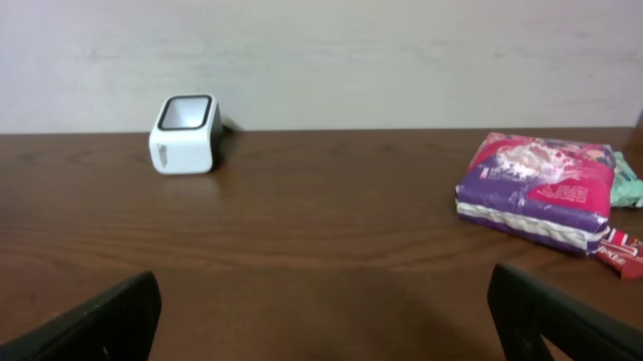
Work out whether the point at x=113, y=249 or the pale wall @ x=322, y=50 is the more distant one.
The pale wall @ x=322, y=50.
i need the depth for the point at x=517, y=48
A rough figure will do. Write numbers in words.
Fifty-three centimetres.
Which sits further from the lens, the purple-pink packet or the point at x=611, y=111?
The point at x=611, y=111.
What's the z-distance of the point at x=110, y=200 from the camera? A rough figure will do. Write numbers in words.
Forty-three centimetres.
